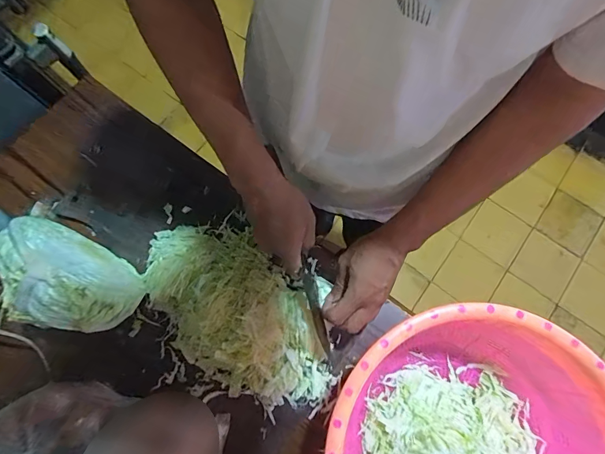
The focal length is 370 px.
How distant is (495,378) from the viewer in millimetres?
494

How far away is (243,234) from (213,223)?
0.052 m

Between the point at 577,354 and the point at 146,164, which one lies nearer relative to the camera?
the point at 577,354

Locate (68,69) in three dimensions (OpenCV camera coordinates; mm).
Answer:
(-412, -279, 669)

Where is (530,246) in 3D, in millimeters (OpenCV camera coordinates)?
(812, 69, 1268)

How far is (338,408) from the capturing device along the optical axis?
0.368 metres

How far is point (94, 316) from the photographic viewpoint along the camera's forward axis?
45.0cm

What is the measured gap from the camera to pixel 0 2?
0.571m

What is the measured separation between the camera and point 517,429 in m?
0.472

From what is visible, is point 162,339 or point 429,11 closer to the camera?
point 429,11

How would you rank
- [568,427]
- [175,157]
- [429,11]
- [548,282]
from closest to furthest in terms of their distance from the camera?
[429,11] → [568,427] → [175,157] → [548,282]

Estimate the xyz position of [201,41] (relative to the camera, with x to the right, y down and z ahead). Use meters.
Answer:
(-0.099, -0.183, 0.369)

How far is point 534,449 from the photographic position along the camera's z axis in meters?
0.456

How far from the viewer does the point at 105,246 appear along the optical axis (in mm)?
569

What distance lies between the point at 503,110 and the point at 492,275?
1046mm

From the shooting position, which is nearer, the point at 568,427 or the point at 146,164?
the point at 568,427

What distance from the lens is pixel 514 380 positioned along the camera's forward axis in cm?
48.3

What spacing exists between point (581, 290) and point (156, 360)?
52.91 inches

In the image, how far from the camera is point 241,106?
1.285 ft

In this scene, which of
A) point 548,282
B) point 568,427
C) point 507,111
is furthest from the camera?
point 548,282

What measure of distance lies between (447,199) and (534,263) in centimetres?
109.9

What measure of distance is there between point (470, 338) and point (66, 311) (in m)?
0.507

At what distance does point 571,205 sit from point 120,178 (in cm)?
144.1
